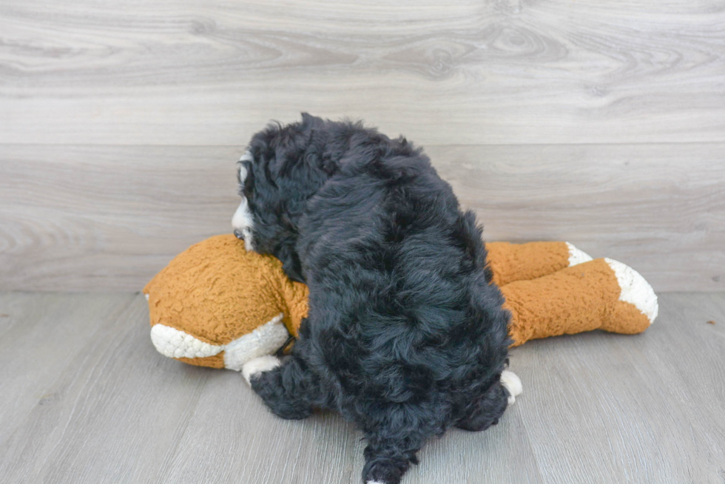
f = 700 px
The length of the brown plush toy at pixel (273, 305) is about 550 millimeters.
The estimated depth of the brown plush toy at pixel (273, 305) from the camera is 754 millimeters.
